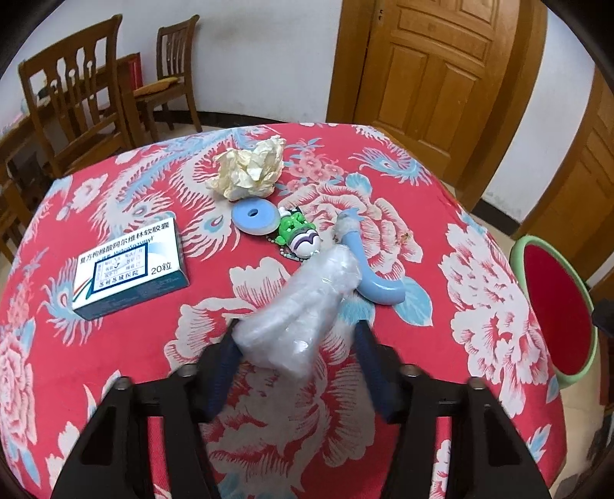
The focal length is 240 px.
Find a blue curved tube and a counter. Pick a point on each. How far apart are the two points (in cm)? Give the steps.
Blue curved tube: pixel (374, 276), depth ≈ 13.6 cm
Counter: pixel (480, 276), depth ≈ 16.4 cm
Gap across the image ≈ 11.3 cm
Depth gap = 16.4 − 13.6 = 2.8 cm
Total distance = √(gap across the image² + depth gap²) = √(11.3² + 2.8²) = 11.6 cm
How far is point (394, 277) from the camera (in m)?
0.157
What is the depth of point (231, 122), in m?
1.406
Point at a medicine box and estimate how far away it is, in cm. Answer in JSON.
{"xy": [129, 265], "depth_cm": 12.2}
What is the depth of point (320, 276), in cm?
11.1
